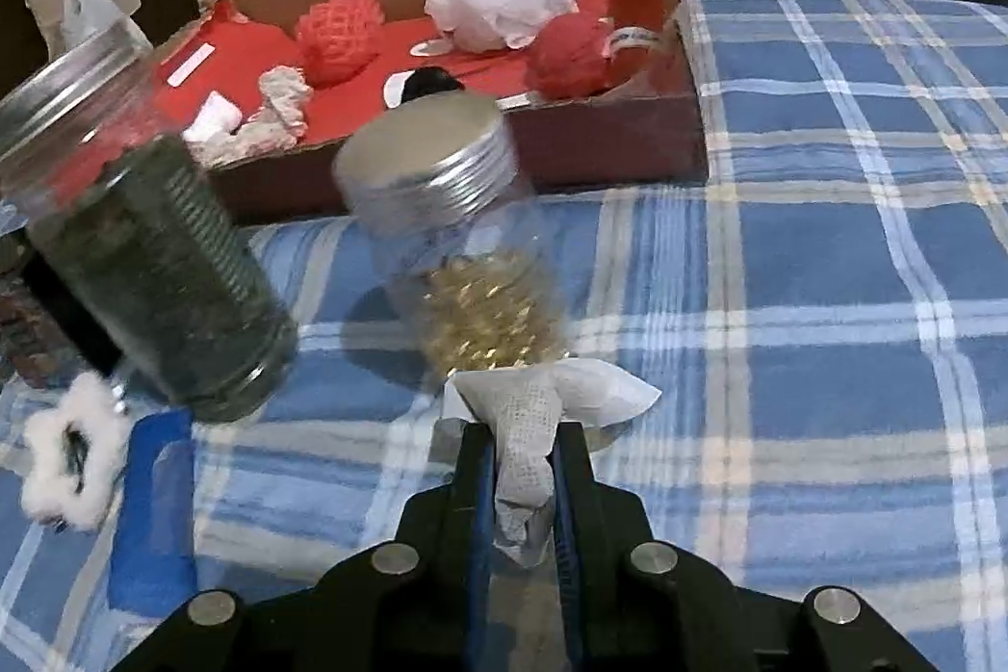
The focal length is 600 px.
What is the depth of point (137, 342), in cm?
15.4
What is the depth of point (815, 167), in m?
0.208
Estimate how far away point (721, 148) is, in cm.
22.9
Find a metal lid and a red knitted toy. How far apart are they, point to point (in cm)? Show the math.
Metal lid: at (434, 156), depth ~ 12.0 cm
Red knitted toy: at (338, 35), depth ~ 33.3 cm
Gap across the image ~ 16.1 cm
Depth gap = 33.3 - 12.0 = 21.3 cm
Total distance = sqrt(gap across the image**2 + depth gap**2) = sqrt(16.1**2 + 21.3**2) = 26.7 cm
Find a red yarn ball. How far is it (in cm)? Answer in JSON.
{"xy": [568, 56], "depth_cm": 25.7}
